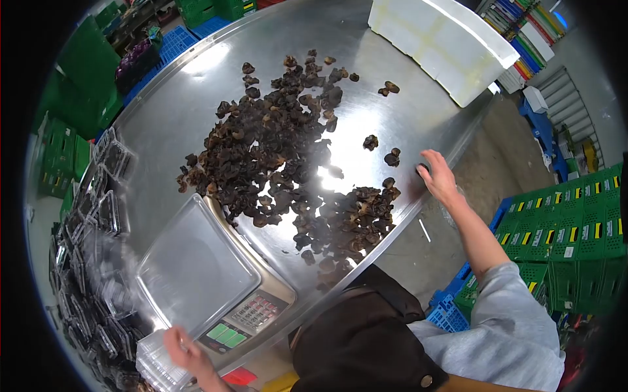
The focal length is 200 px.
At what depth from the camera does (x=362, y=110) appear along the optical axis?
0.59 metres

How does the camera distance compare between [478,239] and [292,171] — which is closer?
[478,239]

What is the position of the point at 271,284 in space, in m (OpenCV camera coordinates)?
(-0.130, 0.192, 0.402)

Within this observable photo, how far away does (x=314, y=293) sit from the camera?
0.48 m

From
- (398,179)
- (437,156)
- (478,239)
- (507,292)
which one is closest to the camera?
(507,292)

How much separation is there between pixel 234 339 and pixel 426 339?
476mm

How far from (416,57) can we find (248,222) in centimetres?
90.4

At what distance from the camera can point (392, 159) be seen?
55.6 cm

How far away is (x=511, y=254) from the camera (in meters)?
1.07

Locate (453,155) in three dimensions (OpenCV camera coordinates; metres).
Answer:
(0.407, -0.141, 0.571)

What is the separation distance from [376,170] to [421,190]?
164 millimetres

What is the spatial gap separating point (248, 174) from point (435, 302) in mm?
1655

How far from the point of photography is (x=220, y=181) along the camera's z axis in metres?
0.48

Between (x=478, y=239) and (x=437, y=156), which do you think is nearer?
(x=478, y=239)

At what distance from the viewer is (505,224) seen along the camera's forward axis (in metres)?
1.48

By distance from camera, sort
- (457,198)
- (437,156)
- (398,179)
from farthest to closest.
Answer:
(398,179)
(437,156)
(457,198)

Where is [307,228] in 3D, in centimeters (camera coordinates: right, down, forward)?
(-5.8, 7.5, 49.0)

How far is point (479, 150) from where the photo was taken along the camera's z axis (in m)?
1.95

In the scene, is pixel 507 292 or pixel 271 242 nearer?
pixel 507 292

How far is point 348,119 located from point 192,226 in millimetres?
505

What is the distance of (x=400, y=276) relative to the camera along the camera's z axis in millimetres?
1449

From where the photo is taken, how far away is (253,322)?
0.40 metres

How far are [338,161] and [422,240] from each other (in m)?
1.25
